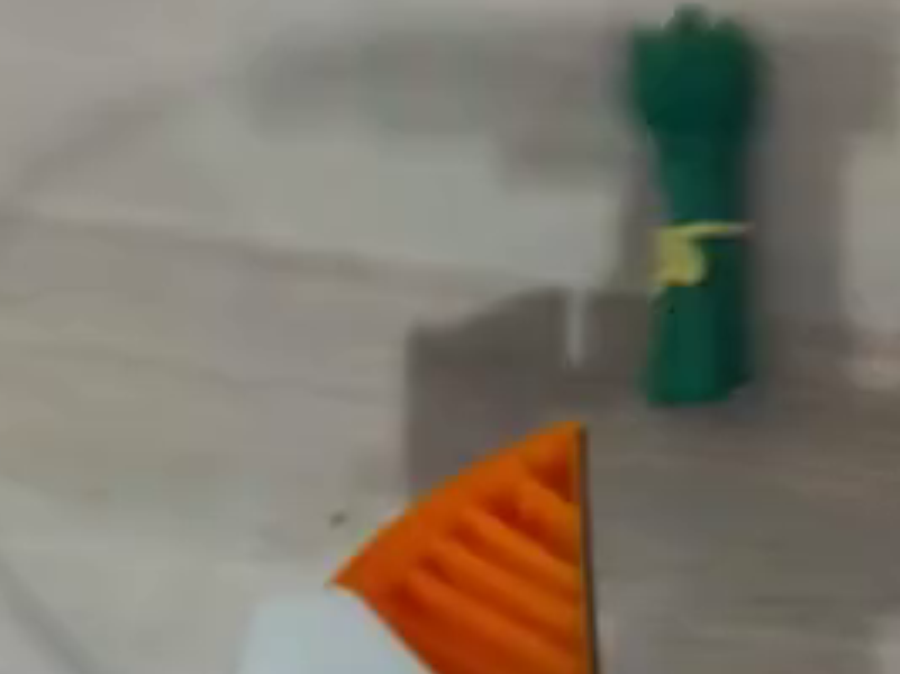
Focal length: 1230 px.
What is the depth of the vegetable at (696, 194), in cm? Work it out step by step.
Actual size: about 10.5 cm
Opposite edges: (696, 8), (696, 402)
Apparent size = 402 - 8 = 394 px
Depth = focal length * actual size / apparent size = 1230 * 10.5 / 394 = 32.8 cm
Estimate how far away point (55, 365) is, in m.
0.341
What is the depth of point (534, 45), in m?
0.336
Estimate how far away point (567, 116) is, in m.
0.338
